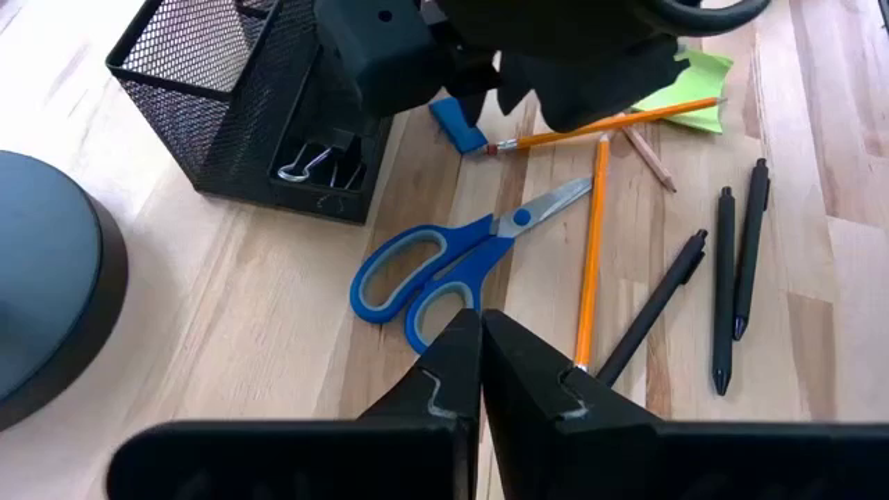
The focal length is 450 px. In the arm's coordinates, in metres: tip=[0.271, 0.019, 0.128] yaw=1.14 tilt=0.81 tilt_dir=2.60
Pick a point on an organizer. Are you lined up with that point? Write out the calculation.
Organizer: at (250, 103)
Spot straight below the gripper: (438, 407)
Gap right in the picture ≈ -0.098 m
Gap up in the picture ≈ 0.127 m
Picture right, in the arm's axes = (cos(yaw), sin(yaw)) = (cos(1.14), sin(1.14)) = (0.418, 0.909)
Picture up, in the arm's axes = (-sin(yaw), cos(yaw)) = (-0.909, 0.418)
Move = gap right · picture right + gap up · picture up = -0.098 · (0.418, 0.909) + 0.127 · (-0.909, 0.418) = (-0.156, -0.036) m
Goal = tip + move = (0.271, 0.019) + (-0.156, -0.036) = (0.115, -0.017) m
Distance to move = √((-0.156)² + (-0.036)²) = 0.160 m
Lined up (within 0.02 m)? 0.160 ≥ 0.02, so no
